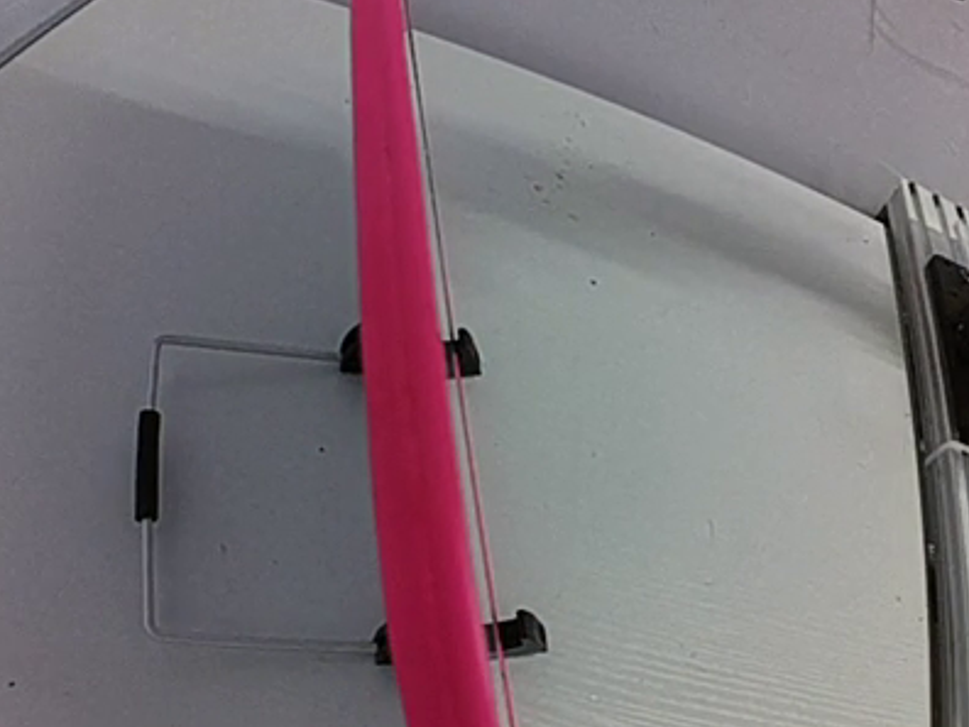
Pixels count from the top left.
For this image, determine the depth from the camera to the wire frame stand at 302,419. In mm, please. 403
